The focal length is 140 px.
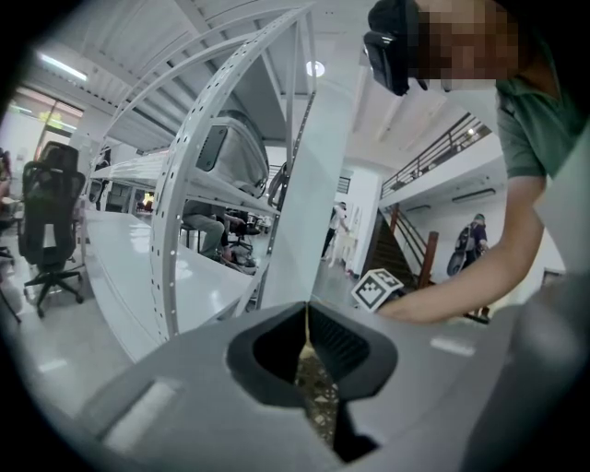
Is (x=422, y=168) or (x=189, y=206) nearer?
(x=189, y=206)

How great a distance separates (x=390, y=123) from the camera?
159.42 inches

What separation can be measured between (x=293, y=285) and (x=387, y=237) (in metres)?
3.995

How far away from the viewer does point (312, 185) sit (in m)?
0.578

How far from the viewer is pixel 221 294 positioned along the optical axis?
55.8cm

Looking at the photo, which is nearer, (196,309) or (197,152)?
(197,152)

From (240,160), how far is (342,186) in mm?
6159

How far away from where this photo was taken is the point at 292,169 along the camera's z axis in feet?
1.928

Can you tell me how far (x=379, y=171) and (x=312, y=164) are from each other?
7005mm

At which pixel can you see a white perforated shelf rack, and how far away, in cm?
(183, 184), 19.1 cm

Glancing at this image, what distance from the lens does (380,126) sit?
4.501 m

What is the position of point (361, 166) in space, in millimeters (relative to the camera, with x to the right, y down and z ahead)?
(2942, -3300, 5924)

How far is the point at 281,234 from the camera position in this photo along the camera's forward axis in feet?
1.968

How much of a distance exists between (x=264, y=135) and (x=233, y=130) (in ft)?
1.499

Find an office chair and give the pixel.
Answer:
(50, 220)

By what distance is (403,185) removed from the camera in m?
4.242

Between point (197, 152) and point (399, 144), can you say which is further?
point (399, 144)

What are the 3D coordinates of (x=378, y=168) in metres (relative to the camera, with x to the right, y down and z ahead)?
(3.757, -3.233, 5.789)

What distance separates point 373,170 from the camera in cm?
585.6
